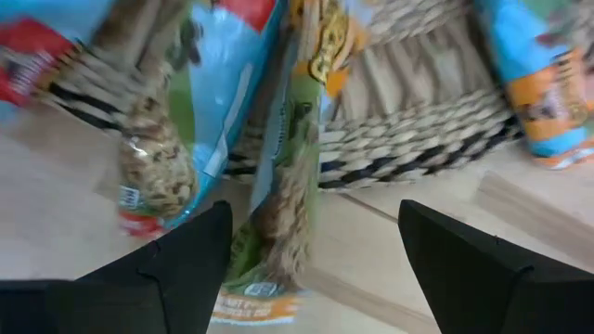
### To slide the blue bar at (186, 110) toward the green-and-tan bar at (277, 231), which way should I push it, left or right, from the camera's view?
Right

### Switching this landscape shot to portrait by rotating it 90 degrees to the left, is the blue bar at (186, 110) below or above the green-and-tan bar at (277, 231)?
Below

